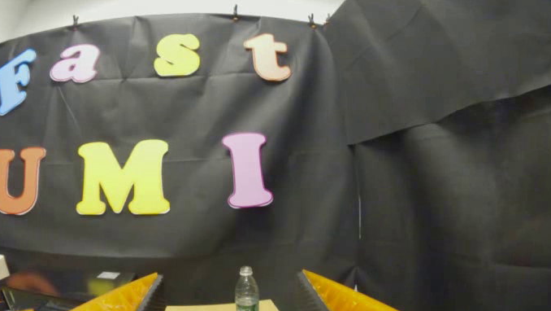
### depth of point <377, 43>
(in centimeters) Roughly is fine. Reply in plain English.
Maybe 90 cm.

### Please tell me whether point <23, 150> or point <62, 100> is farther from the camera. Reply in plain English.
Point <62, 100> is further away.

### How far off is point <271, 88> from whoever took this picture? (in centimeters) Roughly is fine. Reply in plain English.
109 cm, roughly.

